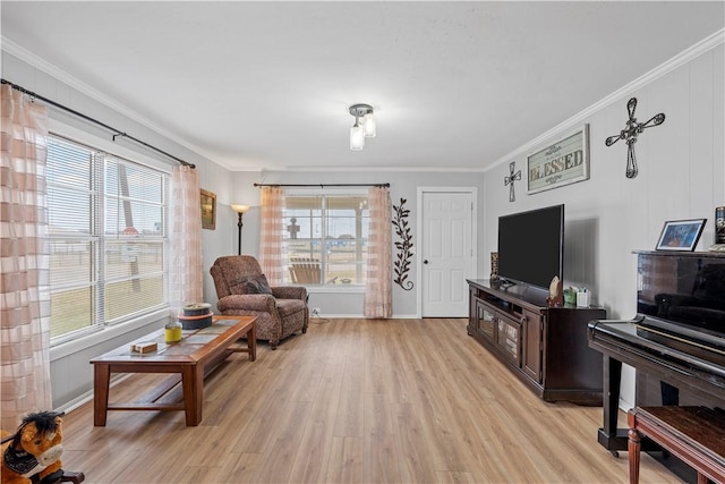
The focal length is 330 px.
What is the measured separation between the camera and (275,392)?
8.61 ft

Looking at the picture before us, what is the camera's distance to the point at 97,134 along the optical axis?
2605 millimetres

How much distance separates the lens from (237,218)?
16.9 feet

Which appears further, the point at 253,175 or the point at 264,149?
the point at 253,175

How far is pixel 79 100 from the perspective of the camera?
2.43 m

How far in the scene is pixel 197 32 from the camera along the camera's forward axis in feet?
5.80

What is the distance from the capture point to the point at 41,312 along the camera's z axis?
1972mm

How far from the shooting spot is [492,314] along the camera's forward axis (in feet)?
11.4

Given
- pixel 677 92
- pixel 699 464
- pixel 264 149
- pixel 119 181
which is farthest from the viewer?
pixel 264 149

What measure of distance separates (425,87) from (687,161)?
168cm

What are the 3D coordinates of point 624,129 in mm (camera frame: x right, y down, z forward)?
(1948, -833, 2457)

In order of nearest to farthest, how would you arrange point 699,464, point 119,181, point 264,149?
point 699,464 < point 119,181 < point 264,149

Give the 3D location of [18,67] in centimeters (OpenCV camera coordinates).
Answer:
(-207, -105, 199)

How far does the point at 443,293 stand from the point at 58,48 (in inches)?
189

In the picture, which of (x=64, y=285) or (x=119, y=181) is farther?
(x=119, y=181)

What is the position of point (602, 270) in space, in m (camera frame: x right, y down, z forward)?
(1.93, 0.23, 2.66)

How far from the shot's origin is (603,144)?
2.69m

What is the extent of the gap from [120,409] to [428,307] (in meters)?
3.93

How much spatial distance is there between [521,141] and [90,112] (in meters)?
4.06

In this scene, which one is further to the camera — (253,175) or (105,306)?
(253,175)

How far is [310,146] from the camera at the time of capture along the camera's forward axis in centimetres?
397

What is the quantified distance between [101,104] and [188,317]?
72.7 inches

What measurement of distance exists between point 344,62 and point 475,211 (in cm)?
362
